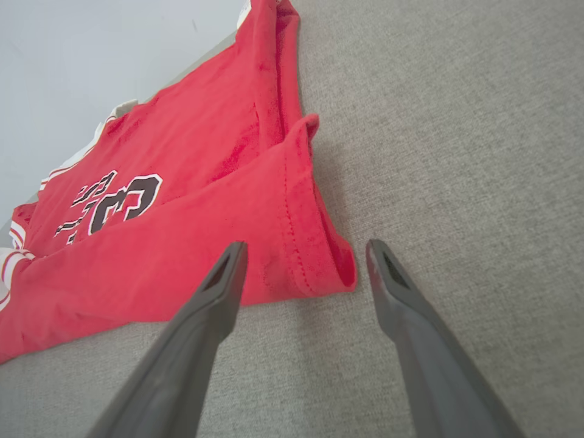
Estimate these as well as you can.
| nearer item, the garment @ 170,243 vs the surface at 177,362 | surface at 177,362 |
